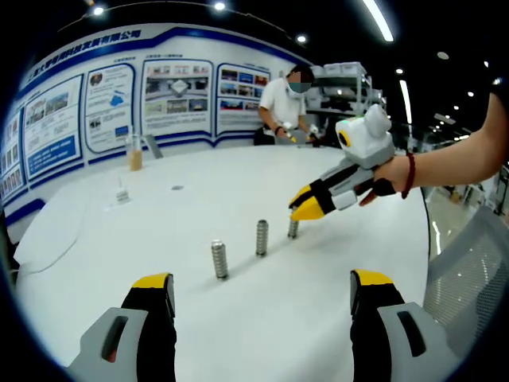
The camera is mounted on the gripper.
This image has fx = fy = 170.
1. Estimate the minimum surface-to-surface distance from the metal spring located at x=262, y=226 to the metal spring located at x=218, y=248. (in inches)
About 2.2 inches
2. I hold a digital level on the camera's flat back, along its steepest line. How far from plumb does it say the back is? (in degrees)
About 23 degrees
